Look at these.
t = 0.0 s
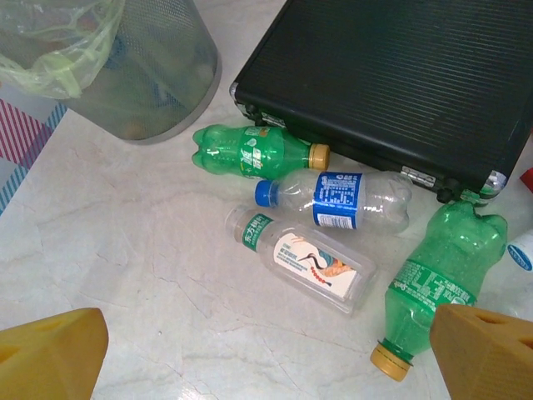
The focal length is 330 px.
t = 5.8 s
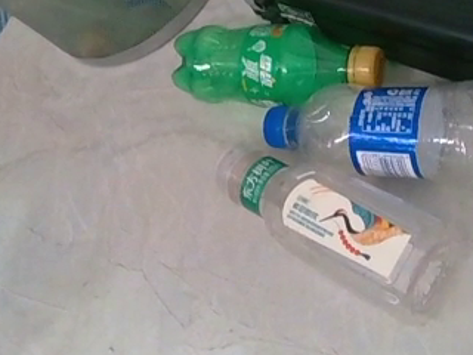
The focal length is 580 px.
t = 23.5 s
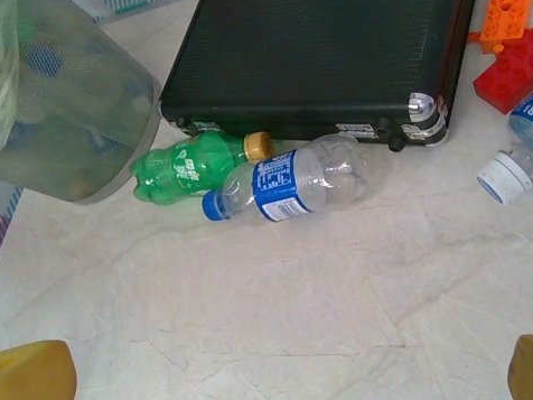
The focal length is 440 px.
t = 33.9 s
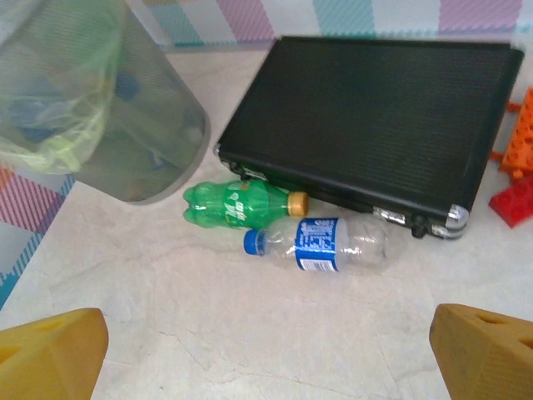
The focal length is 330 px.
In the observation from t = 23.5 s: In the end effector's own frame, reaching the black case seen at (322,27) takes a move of 3 centimeters right, 4 centimeters up and 35 centimeters forward.
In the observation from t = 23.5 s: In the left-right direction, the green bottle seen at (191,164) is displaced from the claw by 9 centimeters left.
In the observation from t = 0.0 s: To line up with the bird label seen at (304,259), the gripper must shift right.
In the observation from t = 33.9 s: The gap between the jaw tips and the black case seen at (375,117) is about 31 centimeters.
